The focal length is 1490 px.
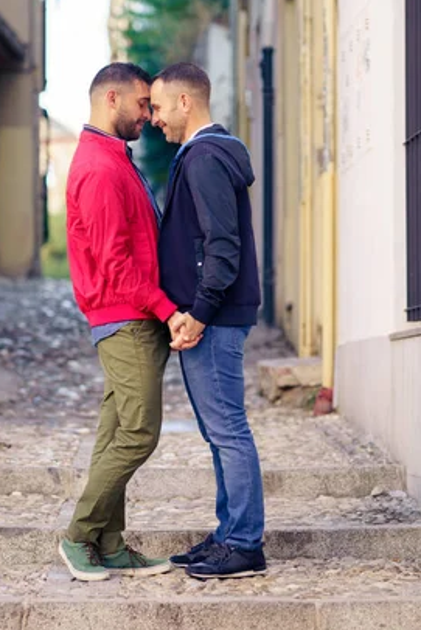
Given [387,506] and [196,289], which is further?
[387,506]

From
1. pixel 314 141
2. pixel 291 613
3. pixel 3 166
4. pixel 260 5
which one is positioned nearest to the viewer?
pixel 291 613

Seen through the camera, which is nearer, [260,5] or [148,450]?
[148,450]

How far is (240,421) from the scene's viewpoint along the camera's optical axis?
5.21 m

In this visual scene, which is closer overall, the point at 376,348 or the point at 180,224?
the point at 180,224

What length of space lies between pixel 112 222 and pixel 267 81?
10.0 m

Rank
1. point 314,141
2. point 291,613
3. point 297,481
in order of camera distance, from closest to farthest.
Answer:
point 291,613, point 297,481, point 314,141

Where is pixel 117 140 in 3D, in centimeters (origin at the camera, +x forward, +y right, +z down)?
(524, -33, -61)

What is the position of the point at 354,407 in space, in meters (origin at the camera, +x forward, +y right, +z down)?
(8.45, 0.82, 0.52)

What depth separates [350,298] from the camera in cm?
872

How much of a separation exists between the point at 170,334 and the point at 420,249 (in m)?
2.00

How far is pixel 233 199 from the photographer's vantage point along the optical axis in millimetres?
5112

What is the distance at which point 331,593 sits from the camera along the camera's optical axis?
202 inches

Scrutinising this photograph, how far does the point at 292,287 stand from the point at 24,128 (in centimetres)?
1223

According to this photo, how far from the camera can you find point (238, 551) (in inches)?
208

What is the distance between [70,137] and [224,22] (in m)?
34.8

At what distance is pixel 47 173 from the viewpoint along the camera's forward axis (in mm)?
27454

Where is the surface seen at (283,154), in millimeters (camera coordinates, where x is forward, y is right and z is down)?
(13638, 662, -1459)

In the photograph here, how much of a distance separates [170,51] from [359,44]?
67.1ft

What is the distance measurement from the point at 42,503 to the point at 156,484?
0.57 meters

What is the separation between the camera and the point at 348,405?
8.71 metres

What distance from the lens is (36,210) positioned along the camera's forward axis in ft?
81.1

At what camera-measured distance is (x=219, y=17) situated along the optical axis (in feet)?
90.4
